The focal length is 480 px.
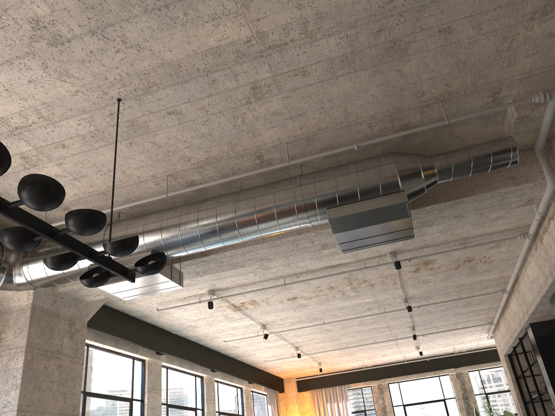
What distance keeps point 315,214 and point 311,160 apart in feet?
1.93

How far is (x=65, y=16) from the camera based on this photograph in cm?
279

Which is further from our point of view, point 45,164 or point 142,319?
point 142,319

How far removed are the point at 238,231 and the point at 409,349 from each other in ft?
31.7

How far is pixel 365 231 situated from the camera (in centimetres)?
409

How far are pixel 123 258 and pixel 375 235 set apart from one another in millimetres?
2297

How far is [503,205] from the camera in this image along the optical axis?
4.57m

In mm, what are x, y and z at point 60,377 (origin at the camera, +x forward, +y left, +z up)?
(5207, 2346, -1841)

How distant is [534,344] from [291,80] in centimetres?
694

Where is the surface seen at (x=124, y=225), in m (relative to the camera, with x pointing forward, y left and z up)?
(4.49, 1.43, -0.16)

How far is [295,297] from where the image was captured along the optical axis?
295 inches

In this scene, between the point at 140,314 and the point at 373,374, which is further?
the point at 373,374

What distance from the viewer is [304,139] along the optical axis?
13.4ft

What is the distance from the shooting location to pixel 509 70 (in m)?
3.60

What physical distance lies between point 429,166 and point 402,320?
6.36 metres

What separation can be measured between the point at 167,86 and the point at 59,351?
11.4ft

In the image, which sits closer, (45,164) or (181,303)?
(45,164)

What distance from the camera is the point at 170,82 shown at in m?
3.34

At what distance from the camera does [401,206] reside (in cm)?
387

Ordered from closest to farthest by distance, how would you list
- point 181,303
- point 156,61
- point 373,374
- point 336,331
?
point 156,61 → point 181,303 → point 336,331 → point 373,374

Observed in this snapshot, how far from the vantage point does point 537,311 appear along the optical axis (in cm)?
733

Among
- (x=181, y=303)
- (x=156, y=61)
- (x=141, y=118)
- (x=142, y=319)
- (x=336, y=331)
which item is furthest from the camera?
(x=336, y=331)

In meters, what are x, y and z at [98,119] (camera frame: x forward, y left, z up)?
(3.60, 1.34, 0.66)
